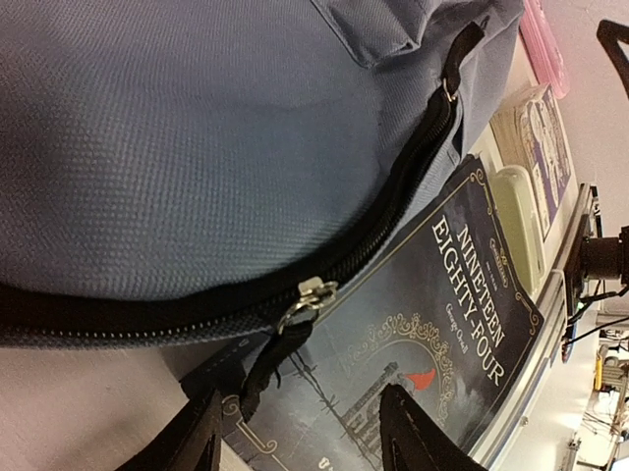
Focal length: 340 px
If someone said the camera shows the black zipper at pixel column 35, row 319 on the gripper's left, would you disagree or agree? Agree.
Would a student be correct in claiming the camera is closer to the thick book at pixel column 439, row 321 than to the black zipper at pixel column 35, row 319? No.
If a cover slid in from the right edge of the image, would the black zipper at pixel column 35, row 319 be hidden before or after the thick book at pixel column 439, row 321? After.
Suppose the picture is rotated 360 degrees. Which side of the gripper would the thick book at pixel column 439, row 321 then be on, right or left? Right.
